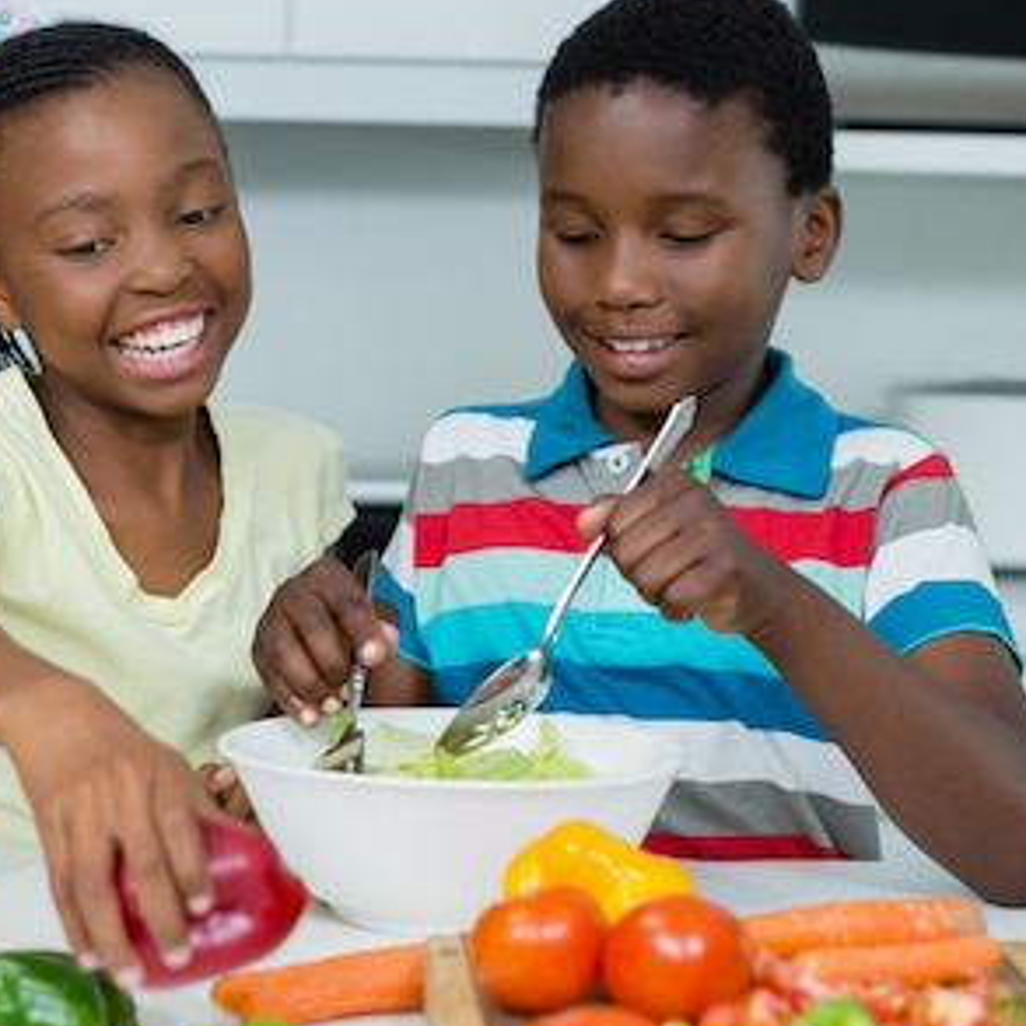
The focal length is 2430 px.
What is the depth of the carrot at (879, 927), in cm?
101.3
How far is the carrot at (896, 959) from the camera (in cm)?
97.0
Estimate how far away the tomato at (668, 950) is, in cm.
88.9
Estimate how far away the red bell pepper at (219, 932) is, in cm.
89.9
